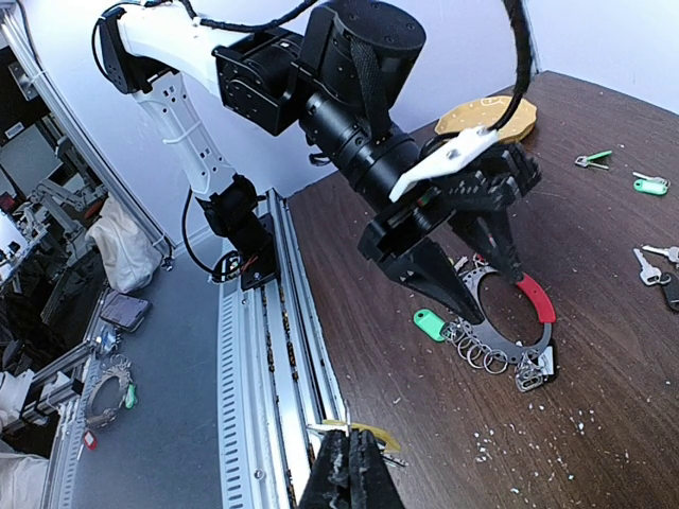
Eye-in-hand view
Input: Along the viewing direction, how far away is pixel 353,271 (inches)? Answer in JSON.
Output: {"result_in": 19}
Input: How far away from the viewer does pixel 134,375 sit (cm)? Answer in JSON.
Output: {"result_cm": 52}
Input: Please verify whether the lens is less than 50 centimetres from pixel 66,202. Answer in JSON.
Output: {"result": false}
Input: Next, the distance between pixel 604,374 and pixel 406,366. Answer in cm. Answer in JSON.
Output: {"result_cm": 19}
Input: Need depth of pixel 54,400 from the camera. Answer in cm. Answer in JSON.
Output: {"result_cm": 55}
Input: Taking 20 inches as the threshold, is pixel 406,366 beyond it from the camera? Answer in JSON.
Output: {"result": false}
